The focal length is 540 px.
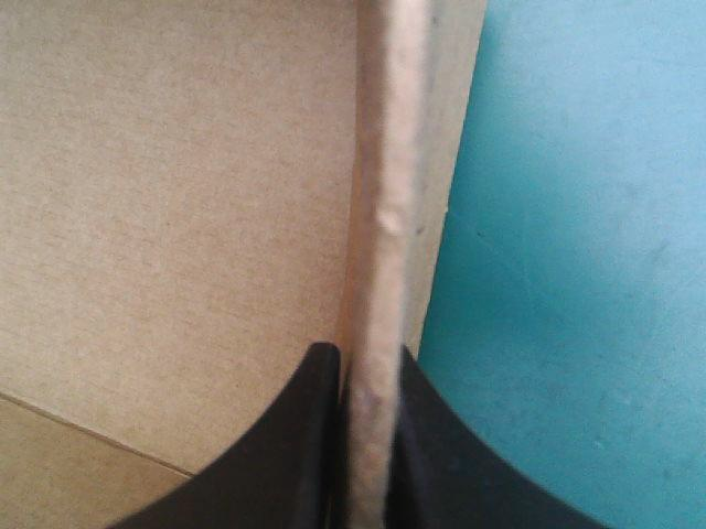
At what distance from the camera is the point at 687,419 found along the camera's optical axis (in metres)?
0.156

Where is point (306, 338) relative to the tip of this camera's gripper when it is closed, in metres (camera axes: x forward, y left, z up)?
(0.062, 0.017, -0.002)

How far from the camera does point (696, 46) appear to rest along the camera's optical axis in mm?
145

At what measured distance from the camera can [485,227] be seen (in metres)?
0.167

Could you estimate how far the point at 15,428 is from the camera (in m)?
0.214

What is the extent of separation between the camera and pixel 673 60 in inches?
5.78

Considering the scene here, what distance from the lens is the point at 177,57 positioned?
0.188 metres

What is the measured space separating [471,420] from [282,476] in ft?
0.393

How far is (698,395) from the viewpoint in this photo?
0.155 meters

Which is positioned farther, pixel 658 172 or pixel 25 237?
pixel 25 237

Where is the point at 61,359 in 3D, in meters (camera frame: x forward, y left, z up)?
(0.219, 0.116, -0.048)

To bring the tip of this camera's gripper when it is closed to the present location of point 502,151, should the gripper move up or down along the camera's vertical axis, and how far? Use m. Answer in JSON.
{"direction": "up", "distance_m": 0.058}

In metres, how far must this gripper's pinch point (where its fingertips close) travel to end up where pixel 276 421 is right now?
0.040

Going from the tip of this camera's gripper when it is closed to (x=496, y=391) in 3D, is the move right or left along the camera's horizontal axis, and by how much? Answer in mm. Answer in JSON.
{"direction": "right", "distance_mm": 44}

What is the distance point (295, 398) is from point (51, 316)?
0.167 metres

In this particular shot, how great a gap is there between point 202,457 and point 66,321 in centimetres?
7.6

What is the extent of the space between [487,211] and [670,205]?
49mm

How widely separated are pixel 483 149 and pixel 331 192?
1.94 inches

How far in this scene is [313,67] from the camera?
0.173 metres

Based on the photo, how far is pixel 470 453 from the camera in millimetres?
77

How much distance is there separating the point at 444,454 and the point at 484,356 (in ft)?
0.329

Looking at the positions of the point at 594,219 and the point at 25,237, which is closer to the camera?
the point at 594,219

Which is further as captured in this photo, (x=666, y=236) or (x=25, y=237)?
(x=25, y=237)

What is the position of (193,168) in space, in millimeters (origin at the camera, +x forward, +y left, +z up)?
(192, 56, 25)

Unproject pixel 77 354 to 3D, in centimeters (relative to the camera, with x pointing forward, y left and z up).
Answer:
(21.6, 10.8, -4.5)
